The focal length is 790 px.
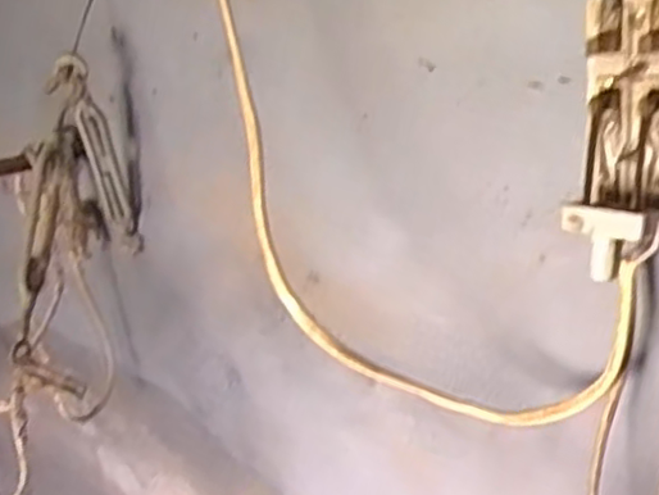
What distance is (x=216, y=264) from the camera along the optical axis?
2.912 ft

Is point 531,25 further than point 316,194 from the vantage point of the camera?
No

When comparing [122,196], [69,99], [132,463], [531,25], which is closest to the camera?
[531,25]

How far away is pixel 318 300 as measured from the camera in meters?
0.759

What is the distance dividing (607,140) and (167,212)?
572mm

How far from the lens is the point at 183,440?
1094mm

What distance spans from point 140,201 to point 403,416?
1.400ft

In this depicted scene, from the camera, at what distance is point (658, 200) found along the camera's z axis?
1.530 ft

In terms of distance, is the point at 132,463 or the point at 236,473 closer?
the point at 236,473

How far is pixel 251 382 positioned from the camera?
2.984ft

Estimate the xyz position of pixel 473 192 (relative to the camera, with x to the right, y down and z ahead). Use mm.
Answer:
(106, -40, 591)

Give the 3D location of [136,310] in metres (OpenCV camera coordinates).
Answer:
(-0.258, 0.085, 1.048)

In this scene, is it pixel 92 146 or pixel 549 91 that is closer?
pixel 549 91

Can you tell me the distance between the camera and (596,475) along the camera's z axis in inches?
21.12

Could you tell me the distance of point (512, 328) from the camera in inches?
23.40

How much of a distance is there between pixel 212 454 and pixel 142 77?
0.503 meters

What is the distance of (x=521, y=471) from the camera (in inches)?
25.42

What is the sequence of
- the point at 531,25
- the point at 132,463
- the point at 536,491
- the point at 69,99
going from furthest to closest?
the point at 132,463
the point at 69,99
the point at 536,491
the point at 531,25

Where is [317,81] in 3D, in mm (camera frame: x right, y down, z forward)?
(-11, -143, 681)

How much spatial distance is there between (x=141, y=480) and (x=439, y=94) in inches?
34.92

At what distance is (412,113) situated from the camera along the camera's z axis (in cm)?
61.5

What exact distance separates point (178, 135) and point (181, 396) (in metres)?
0.366

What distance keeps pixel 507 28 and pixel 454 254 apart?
0.179m
